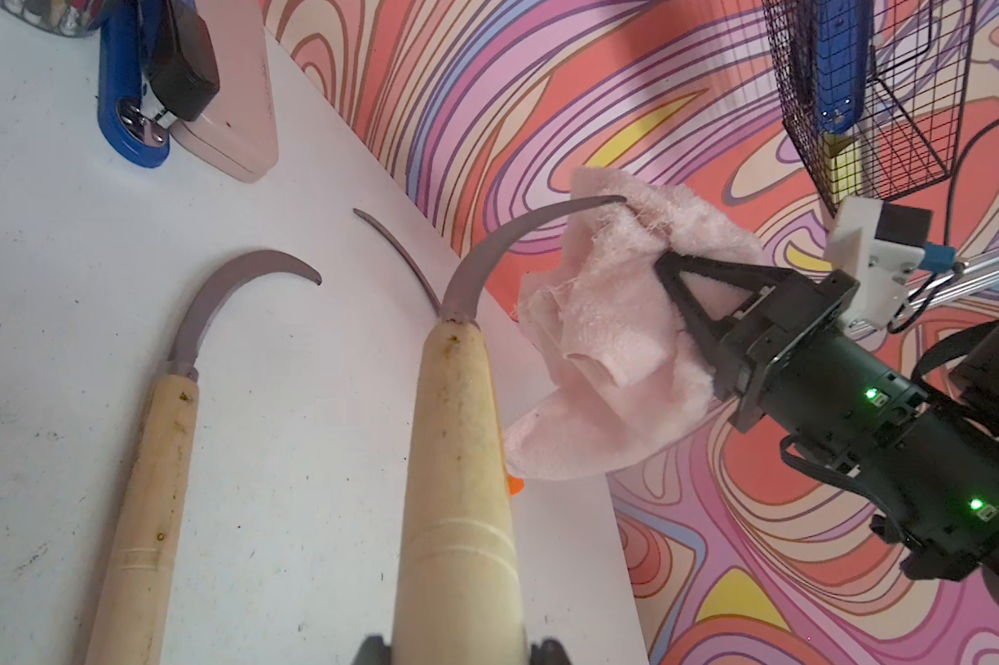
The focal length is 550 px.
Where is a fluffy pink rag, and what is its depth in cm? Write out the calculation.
Pixel: (596, 311)
Opposite edges: (518, 304), (704, 366)
Size in the image = √((704 - 518)² + (366 - 304)²) = 196 px
Real size ≈ 13.4 cm
Distance = focal length · real size / size in the image = 550 · 13.4 / 196 = 37.6 cm
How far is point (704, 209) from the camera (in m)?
0.361
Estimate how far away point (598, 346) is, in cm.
33.6
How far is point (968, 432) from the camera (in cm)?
25.9
